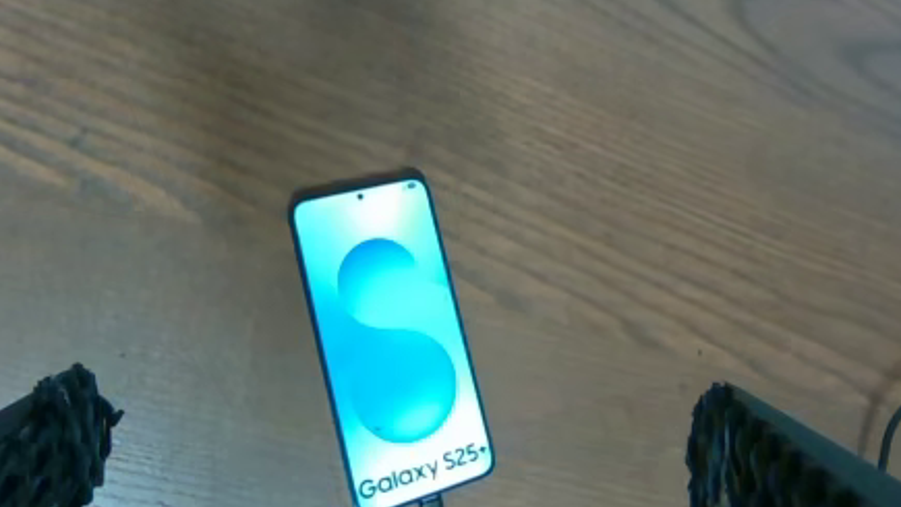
The phone — real length (inches)?
6.3
What is the distance between the camera and the phone (inches)?
13.2
Grasp planning: width of the phone (inches)?
2.9
